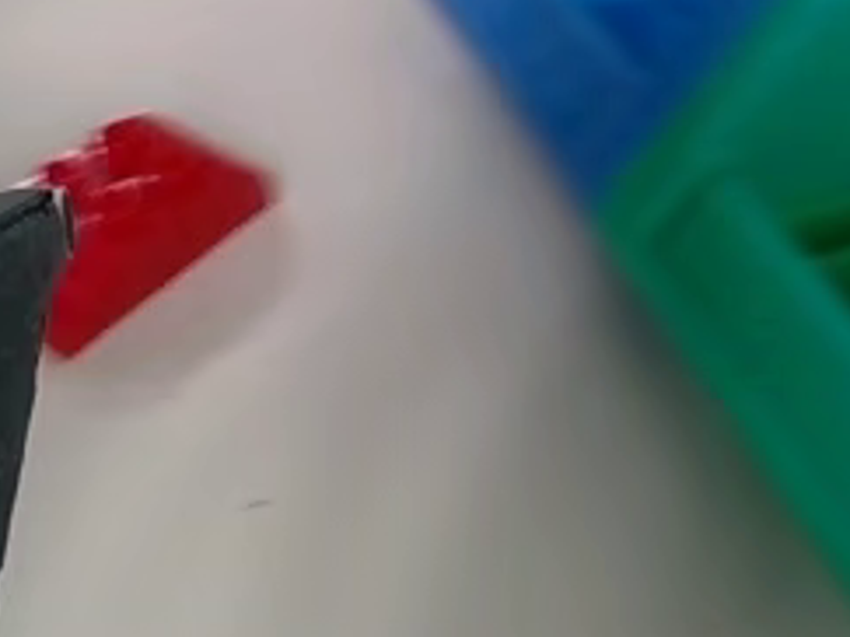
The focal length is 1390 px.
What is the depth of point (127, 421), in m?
0.26
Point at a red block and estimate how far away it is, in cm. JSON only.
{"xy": [155, 190], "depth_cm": 28.5}
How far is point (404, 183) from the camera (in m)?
0.31
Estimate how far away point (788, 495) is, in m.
0.22
